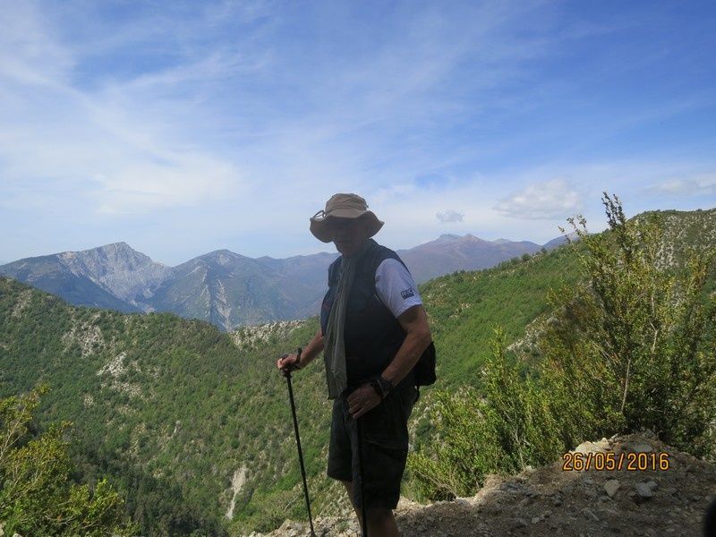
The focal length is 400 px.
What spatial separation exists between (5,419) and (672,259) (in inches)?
1959

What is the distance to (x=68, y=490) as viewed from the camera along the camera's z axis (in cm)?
1345

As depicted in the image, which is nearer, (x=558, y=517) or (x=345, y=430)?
(x=345, y=430)

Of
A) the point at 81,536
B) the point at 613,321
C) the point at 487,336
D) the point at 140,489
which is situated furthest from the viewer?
the point at 140,489

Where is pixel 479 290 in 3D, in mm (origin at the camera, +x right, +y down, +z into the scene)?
(20119, 3638, 66688)

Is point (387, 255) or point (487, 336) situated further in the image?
point (487, 336)

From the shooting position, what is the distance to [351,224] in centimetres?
312

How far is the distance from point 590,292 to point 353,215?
6771 mm

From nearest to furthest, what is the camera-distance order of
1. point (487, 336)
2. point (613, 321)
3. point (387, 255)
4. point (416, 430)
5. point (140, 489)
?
1. point (387, 255)
2. point (613, 321)
3. point (416, 430)
4. point (487, 336)
5. point (140, 489)

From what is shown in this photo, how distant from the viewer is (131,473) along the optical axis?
244 feet

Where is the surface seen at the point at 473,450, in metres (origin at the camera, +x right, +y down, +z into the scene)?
(2.71, 4.25, 9.39)

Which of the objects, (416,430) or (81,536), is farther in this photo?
(416,430)

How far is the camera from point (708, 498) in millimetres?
4848

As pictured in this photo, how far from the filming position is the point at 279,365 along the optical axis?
12.9 feet

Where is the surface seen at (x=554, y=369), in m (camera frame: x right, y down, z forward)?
(4.20, 2.15, 8.59)

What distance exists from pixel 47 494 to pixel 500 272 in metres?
66.0

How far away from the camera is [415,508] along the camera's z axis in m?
5.37

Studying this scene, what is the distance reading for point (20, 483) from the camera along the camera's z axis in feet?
34.0

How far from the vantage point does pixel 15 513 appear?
20.4 ft

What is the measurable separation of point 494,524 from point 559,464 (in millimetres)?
2398

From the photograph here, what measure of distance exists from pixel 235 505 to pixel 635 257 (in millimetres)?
88422

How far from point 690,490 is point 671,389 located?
2269mm

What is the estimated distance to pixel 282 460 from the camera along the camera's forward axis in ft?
257
